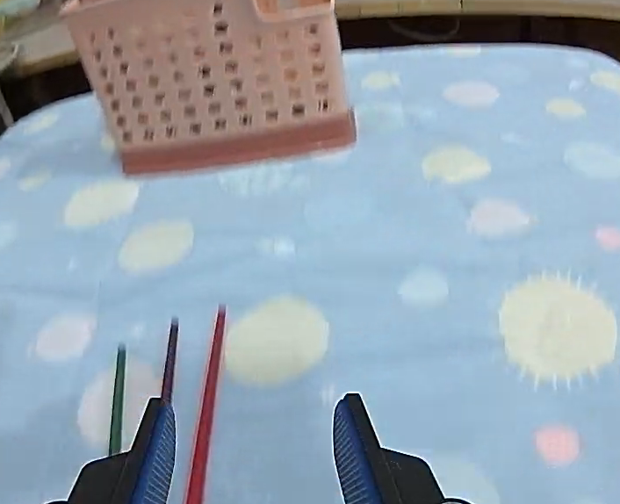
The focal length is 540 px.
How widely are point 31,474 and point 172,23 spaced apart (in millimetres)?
284

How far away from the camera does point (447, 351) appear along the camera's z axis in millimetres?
245

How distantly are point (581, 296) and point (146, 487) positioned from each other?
0.240 meters

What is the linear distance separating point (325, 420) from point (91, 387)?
4.82 inches

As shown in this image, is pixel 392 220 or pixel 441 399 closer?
pixel 441 399

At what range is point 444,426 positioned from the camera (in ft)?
0.712

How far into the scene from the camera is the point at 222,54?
0.346 m

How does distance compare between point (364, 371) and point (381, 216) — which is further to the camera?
point (381, 216)

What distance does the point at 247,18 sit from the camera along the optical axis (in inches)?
12.95

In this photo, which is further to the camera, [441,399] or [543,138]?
[543,138]

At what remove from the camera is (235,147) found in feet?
1.293

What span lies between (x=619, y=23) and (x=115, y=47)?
0.641 meters

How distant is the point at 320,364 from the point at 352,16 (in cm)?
46.0

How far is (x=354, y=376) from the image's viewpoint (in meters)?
0.243

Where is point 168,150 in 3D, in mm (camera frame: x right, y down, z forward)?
(-107, -78, 400)

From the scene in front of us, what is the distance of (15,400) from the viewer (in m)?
0.257

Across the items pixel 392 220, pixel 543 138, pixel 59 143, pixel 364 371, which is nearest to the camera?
pixel 364 371

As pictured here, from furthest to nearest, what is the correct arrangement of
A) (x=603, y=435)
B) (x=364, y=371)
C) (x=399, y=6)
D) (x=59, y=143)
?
(x=399, y=6), (x=59, y=143), (x=364, y=371), (x=603, y=435)

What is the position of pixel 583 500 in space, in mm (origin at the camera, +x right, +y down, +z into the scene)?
(111, 95, 179)

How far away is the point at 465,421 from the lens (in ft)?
0.713

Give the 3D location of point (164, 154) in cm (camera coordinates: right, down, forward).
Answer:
(-11.0, -7.5, 40.3)

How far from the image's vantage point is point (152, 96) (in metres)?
0.370

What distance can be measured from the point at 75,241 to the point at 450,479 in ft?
0.950
